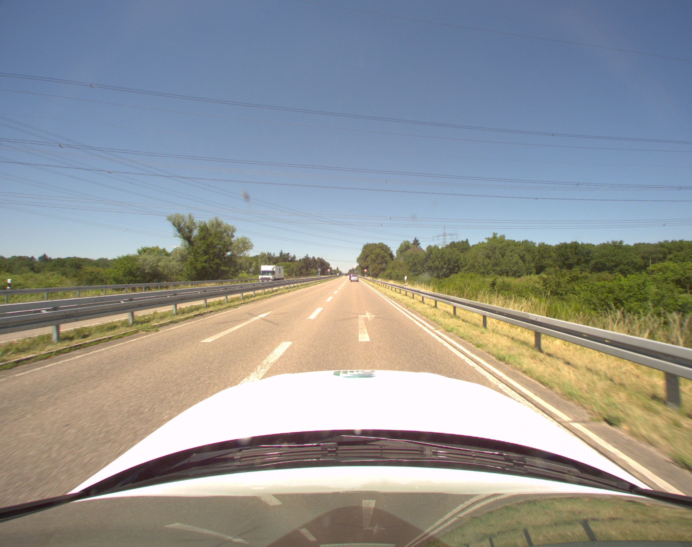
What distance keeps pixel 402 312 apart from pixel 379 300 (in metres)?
4.70

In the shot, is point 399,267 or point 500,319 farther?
point 399,267

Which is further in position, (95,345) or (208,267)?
(208,267)

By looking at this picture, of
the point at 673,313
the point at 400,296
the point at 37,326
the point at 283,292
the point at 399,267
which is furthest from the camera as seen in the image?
the point at 399,267

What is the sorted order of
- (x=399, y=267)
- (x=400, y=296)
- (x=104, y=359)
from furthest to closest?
(x=399, y=267) > (x=400, y=296) > (x=104, y=359)

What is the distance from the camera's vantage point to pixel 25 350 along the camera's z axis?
5.02 meters

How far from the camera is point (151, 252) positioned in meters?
60.3

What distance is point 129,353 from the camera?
5.25m

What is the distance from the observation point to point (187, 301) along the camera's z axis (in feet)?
34.0

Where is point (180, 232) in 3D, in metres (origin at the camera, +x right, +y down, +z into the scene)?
(-35.61, -8.13, 54.03)

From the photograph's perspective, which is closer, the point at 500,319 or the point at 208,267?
the point at 500,319

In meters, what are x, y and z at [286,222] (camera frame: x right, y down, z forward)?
(-11.17, -8.47, 45.24)

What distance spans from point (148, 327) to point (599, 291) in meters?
18.0

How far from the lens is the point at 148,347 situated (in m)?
5.73

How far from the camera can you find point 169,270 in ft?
156

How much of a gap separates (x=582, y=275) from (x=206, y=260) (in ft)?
181

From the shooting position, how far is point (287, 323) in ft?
27.1

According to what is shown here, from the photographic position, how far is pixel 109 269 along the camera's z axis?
145ft

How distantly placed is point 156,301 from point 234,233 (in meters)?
62.0

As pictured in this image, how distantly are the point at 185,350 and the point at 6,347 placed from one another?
4.03 metres

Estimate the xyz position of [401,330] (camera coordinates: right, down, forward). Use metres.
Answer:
(1.36, 1.56, 7.01)

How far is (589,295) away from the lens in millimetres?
11702

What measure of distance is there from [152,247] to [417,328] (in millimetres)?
74139
